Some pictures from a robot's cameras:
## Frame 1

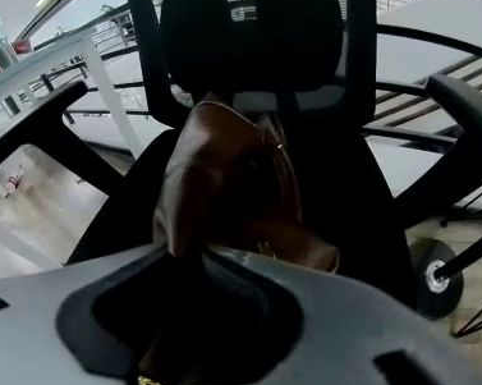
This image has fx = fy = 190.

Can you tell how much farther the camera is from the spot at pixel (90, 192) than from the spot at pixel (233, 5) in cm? The front-to-back separation from the spot at pixel (233, 5) back to the spot at pixel (90, 192) is 70.1cm.
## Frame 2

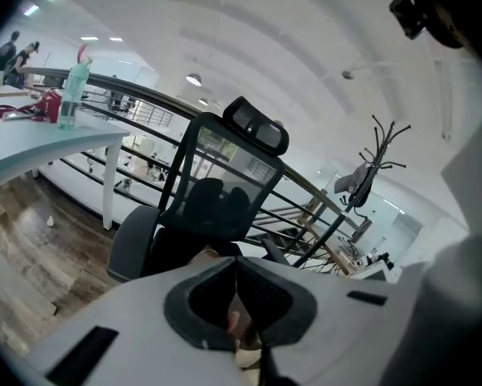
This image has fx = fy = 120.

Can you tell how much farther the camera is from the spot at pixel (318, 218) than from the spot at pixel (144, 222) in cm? The spot at pixel (318, 218) is more remote from the camera than the spot at pixel (144, 222) by 94.2cm.
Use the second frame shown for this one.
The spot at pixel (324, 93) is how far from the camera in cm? The spot at pixel (324, 93) has a depth from the camera of 244.9cm.
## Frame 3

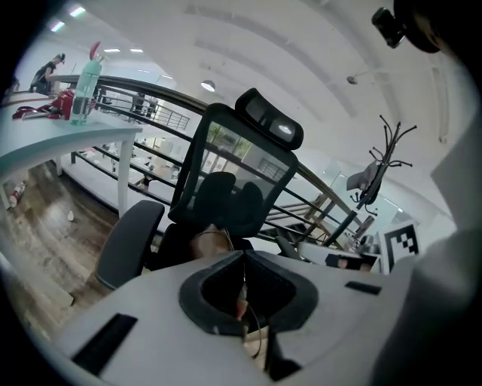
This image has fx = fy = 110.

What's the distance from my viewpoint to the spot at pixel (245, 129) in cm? Along the camera's viewing axis, the spot at pixel (245, 129) is 43.8cm out.
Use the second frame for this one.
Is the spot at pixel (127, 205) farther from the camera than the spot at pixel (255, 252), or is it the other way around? Of the pair the spot at pixel (127, 205) and the spot at pixel (255, 252), the one farther out is the spot at pixel (255, 252).
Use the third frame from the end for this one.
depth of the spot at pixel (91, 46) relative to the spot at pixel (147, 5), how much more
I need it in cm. The depth gap between the spot at pixel (147, 5) and the farther spot at pixel (91, 46) is 21.5cm.
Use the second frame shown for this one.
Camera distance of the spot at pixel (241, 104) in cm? Relative to the camera, the spot at pixel (241, 104) sits at a depth of 47.2cm.
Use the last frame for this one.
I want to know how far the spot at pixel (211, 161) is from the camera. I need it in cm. The z-distance from the camera to the spot at pixel (211, 161) is 43.3cm.
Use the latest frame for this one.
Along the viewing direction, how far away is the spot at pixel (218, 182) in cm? In camera coordinates, the spot at pixel (218, 182) has a depth of 46.4cm.
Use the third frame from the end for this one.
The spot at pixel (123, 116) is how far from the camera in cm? The z-distance from the camera to the spot at pixel (123, 116) is 73.0cm.
